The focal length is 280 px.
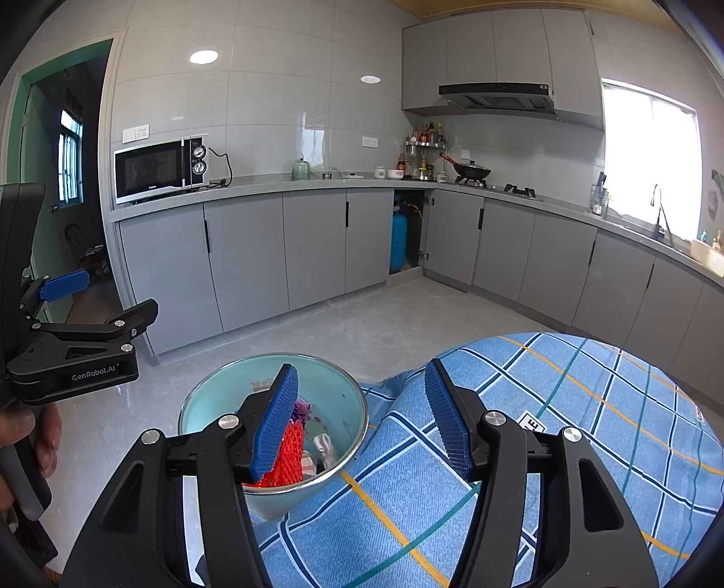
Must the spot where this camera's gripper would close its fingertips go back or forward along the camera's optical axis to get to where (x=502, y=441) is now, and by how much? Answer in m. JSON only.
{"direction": "back", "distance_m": 0.065}

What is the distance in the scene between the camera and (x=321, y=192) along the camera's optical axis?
1.420 metres

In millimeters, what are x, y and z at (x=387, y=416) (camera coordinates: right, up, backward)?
(31, -129, -280)

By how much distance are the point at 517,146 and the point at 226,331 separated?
2579 millimetres

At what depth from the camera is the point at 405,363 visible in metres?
1.331

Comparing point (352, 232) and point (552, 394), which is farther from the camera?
point (352, 232)

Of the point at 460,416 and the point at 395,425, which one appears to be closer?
the point at 460,416

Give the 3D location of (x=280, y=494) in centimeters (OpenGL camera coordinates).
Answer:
(-6.8, -17.5, -19.5)

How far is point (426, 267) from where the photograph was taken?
2309 millimetres

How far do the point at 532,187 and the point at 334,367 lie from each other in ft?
7.687

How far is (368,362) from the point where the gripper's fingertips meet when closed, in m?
1.241

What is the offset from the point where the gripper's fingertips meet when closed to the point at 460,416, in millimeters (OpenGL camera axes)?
(32, -2, 49)

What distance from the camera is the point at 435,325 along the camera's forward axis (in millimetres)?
1644

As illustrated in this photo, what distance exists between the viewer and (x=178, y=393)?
1008 mm

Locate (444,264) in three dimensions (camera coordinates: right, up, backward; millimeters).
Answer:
(690, 259, -2158)

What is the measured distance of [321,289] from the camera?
1684mm

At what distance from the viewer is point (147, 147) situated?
34.03 inches

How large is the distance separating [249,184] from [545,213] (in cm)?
170.4

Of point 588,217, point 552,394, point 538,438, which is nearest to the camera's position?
point 538,438

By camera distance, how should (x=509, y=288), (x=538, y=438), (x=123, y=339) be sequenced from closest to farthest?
(x=538, y=438), (x=123, y=339), (x=509, y=288)

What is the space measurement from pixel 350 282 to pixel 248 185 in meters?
0.920

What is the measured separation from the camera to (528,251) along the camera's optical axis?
159.3 centimetres

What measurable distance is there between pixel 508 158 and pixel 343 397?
8.082 feet

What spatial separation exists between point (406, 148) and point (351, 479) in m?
2.773

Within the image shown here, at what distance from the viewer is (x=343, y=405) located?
0.364 meters

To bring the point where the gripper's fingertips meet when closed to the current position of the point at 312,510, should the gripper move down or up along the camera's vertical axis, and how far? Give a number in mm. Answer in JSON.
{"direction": "down", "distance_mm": 153}

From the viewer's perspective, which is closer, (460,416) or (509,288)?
(460,416)
